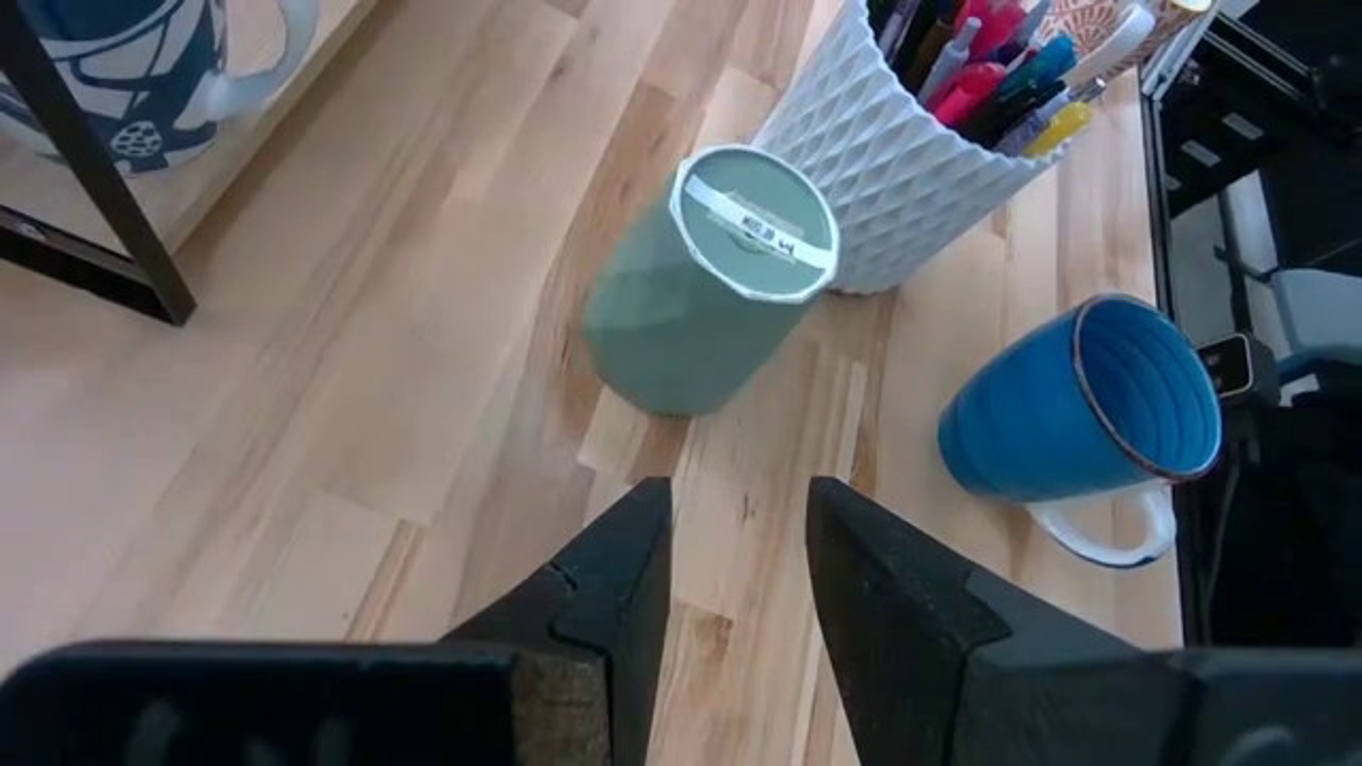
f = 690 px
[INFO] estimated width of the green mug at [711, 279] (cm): 7
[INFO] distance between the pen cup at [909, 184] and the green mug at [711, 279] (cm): 12
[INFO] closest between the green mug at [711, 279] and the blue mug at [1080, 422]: green mug
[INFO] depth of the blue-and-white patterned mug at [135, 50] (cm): 18
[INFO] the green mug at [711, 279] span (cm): 12
